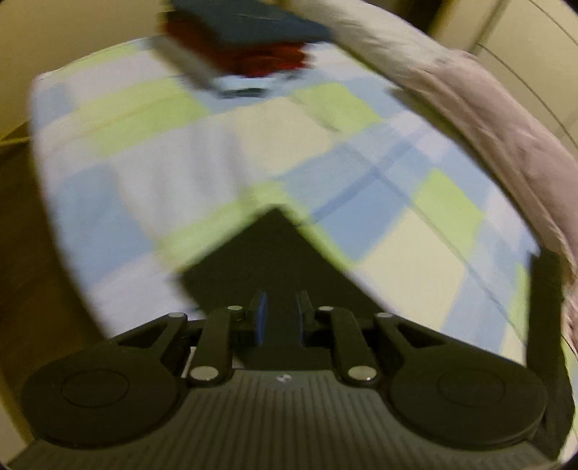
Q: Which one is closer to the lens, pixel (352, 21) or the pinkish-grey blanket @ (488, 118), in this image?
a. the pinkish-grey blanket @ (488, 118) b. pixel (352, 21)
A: a
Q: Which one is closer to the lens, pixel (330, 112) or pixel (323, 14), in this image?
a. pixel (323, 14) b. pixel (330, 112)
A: b
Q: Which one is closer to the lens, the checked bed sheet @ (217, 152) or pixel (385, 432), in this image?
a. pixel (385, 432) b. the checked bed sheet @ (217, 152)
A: a
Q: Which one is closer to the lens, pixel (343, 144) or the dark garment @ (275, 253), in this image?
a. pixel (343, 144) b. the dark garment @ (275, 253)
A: b
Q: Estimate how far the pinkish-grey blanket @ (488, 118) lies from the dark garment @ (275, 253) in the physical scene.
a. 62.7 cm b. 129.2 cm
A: a
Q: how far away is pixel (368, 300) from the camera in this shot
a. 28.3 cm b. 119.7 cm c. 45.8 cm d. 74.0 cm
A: a
